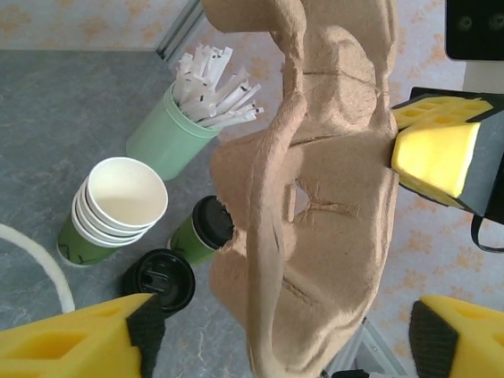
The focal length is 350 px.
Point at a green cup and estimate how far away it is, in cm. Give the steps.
Position in the image: (167, 140)
Edges: (146, 117), (191, 159)
Size in the image = sqrt((191 - 146)^2 + (159 - 117)^2) = 62 px
True size: about 9.8 cm
Distance from the camera = focal length * true size / size in the image = 350 * 9.8 / 62 = 55.3 cm
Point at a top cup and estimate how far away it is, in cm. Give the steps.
Position in the image: (126, 196)
Edges: (86, 194), (167, 194)
Size in the image = 167 - 86 = 81 px
True size: about 8.9 cm
Distance from the camera = focal length * true size / size in the image = 350 * 8.9 / 81 = 38.5 cm
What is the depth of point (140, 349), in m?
0.08
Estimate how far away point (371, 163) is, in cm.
15.5
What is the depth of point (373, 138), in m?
0.15
